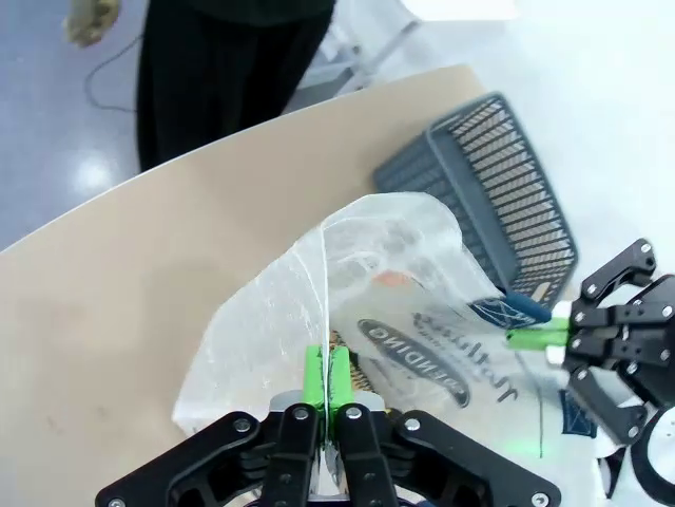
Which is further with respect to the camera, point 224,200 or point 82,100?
point 82,100

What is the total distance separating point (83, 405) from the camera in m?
0.294

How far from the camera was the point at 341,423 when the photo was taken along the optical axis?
0.101 m

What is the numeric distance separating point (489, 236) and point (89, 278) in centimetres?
51.3

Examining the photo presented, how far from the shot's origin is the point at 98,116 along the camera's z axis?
1.085 metres

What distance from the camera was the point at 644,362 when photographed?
0.493 ft

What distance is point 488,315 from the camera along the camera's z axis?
21.8 cm

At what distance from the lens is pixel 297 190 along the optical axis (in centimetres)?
41.0

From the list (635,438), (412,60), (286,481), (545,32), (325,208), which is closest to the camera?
(286,481)

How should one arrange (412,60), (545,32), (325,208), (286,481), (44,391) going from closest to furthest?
1. (286,481)
2. (44,391)
3. (325,208)
4. (545,32)
5. (412,60)

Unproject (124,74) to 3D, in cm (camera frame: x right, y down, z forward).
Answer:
(-75.0, -68.6, 114.8)

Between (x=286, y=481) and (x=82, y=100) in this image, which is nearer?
(x=286, y=481)

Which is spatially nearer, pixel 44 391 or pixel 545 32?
pixel 44 391

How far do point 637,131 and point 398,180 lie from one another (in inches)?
36.91

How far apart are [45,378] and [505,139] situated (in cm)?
59.0

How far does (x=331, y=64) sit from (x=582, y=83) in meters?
0.960

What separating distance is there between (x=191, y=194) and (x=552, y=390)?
1.157 ft

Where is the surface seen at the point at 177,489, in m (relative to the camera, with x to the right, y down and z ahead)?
(-0.036, 0.053, 0.074)

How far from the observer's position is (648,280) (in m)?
0.172

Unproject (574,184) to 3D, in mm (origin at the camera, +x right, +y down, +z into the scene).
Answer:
(790, -250, 1043)

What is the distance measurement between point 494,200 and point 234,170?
0.367m

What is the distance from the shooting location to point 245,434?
0.096 meters

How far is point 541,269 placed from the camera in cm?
50.7
